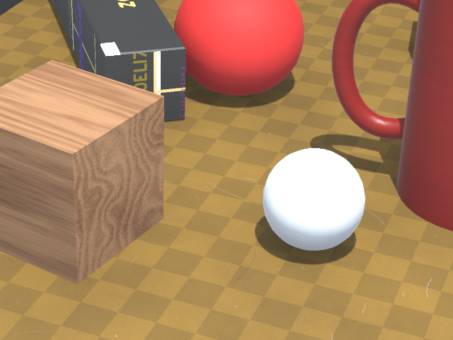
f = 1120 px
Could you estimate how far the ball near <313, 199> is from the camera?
44.7 centimetres

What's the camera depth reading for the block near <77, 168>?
42.3 centimetres

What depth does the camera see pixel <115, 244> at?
46.3 centimetres

